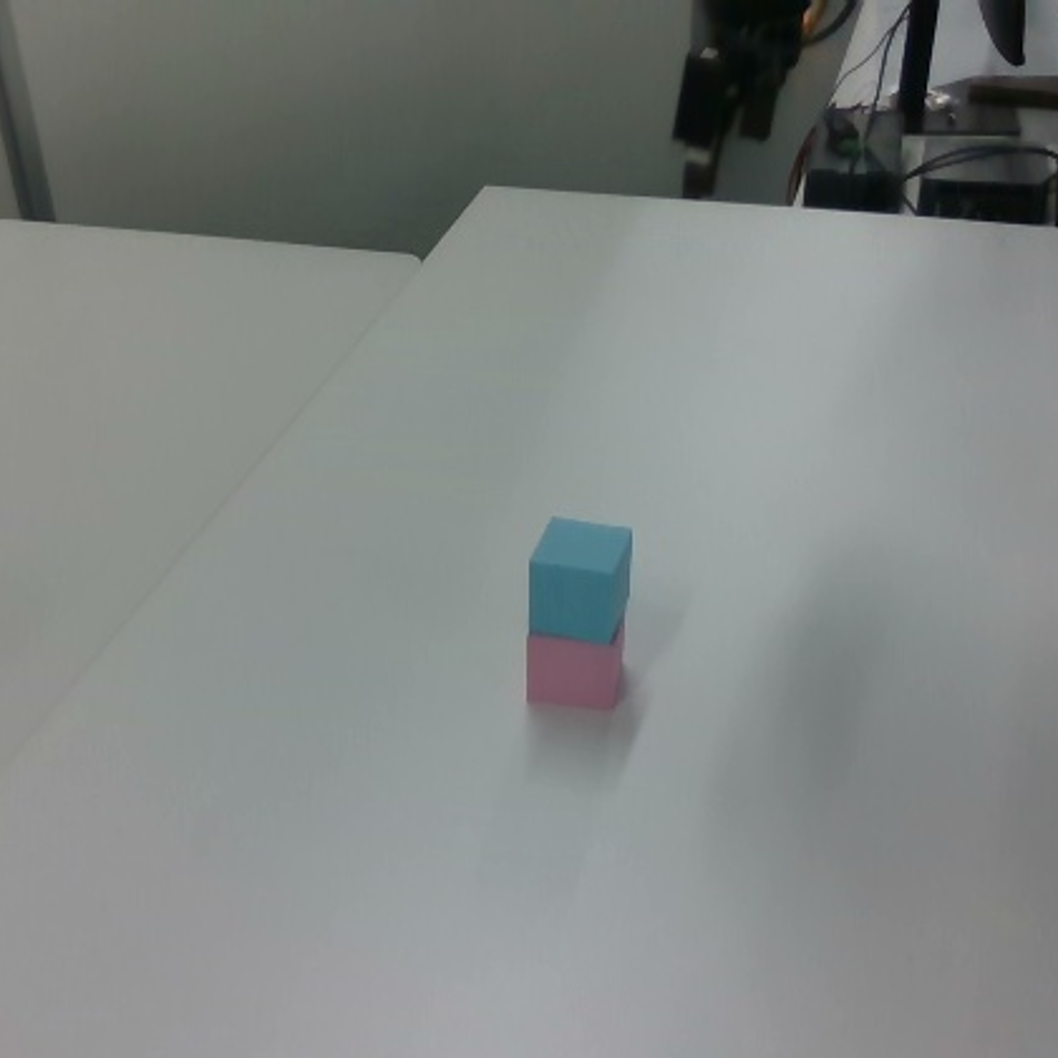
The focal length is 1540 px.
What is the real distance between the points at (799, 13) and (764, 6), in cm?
2.7
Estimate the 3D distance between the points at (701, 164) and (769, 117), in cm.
10.0
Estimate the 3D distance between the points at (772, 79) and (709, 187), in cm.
10.2
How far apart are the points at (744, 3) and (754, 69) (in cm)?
4.7
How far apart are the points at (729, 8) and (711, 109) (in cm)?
6.2
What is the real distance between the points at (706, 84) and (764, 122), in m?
0.132
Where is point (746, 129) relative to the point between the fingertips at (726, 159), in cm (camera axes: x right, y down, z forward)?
2.0, -2.9, 2.6
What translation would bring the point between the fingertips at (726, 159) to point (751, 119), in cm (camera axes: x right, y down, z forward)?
2.2, -3.4, 1.9
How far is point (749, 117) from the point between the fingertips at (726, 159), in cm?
4.6
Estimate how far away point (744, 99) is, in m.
1.008
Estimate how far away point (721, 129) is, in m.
1.010
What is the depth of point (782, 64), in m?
1.045
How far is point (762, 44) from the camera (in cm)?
100.2
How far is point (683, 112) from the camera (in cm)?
99.6
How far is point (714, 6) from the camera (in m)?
0.983
